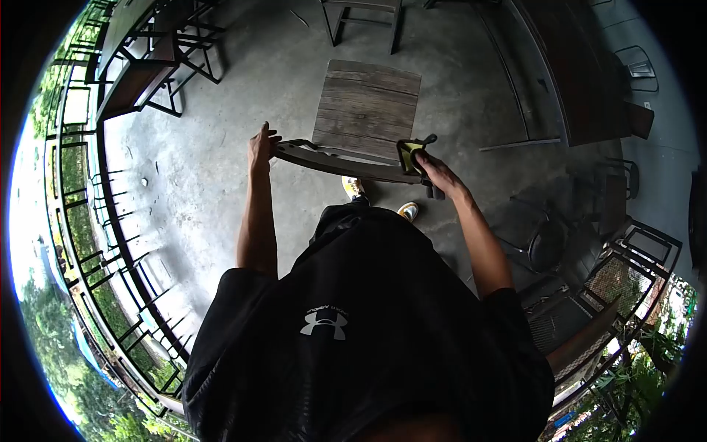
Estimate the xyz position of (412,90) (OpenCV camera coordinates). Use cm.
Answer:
(21.5, -53.0, 78.3)

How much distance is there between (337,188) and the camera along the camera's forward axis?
52.59 inches

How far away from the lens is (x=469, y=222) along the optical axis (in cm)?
39.1

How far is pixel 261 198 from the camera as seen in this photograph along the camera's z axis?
394mm

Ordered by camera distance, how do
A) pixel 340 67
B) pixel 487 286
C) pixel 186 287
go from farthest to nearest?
pixel 186 287 > pixel 340 67 > pixel 487 286

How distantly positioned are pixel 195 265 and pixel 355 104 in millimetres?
1815

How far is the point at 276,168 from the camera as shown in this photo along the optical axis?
1.327 m

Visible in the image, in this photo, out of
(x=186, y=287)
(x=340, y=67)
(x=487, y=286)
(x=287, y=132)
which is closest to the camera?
(x=487, y=286)

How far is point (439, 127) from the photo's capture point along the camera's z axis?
1.203m

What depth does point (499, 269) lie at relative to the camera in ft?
1.158

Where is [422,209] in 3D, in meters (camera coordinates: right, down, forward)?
(0.380, -0.078, 1.330)

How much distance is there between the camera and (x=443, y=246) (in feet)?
4.672

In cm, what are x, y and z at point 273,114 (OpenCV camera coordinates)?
(-54.0, -68.7, 125.1)

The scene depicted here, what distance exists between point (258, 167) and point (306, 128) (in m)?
1.014

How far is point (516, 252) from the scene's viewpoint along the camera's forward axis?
1027 millimetres

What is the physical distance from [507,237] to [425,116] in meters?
0.939

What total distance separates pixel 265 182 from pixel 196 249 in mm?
1662

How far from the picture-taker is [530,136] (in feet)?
3.588

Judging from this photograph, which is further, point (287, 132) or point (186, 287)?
point (186, 287)

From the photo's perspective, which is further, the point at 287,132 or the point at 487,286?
the point at 287,132

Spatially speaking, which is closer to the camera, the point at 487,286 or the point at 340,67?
the point at 487,286

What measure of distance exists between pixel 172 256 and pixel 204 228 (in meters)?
0.619

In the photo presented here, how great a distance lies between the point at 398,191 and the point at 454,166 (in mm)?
385
